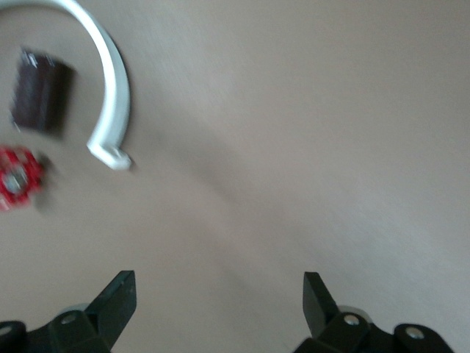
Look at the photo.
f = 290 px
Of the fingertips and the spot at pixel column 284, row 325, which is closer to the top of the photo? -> the fingertips
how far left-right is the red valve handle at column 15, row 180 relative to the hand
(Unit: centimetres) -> left 16.8 centimetres
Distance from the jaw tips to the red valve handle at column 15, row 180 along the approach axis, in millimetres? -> 67 millimetres
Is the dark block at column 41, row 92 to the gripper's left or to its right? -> left
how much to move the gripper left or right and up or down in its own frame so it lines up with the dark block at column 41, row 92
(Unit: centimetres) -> left 14.6 centimetres, then up 12.6 centimetres
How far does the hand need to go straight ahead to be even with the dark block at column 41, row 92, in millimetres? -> 71 millimetres
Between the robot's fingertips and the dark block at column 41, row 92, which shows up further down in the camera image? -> the robot's fingertips
